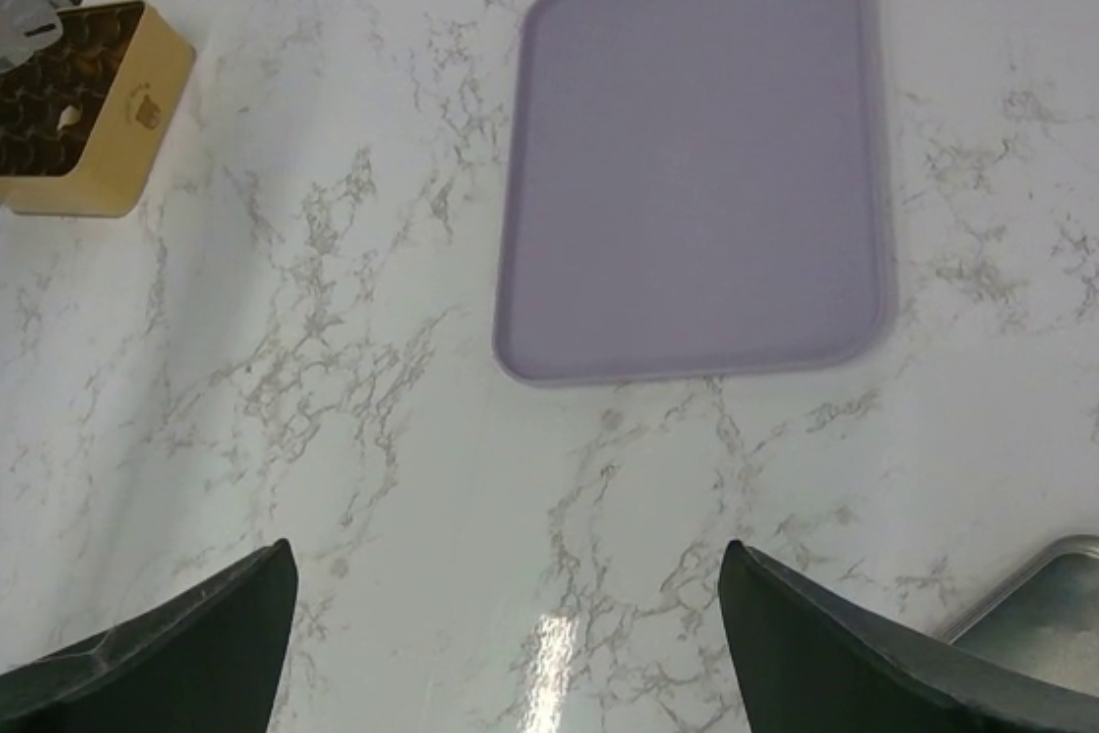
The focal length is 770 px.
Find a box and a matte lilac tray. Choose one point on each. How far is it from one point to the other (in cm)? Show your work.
Box: pixel (65, 140), depth ~ 65.8 cm
Matte lilac tray: pixel (694, 225), depth ~ 45.5 cm
Offset in the image plane ~ 51.4 cm
Depth offset = 65.8 - 45.5 = 20.3 cm
Distance = sqrt(offset in the image plane**2 + depth offset**2) = sqrt(51.4**2 + 20.3**2) = 55.3 cm
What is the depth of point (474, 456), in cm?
47.1
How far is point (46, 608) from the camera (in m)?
0.575
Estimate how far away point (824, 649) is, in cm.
9.8
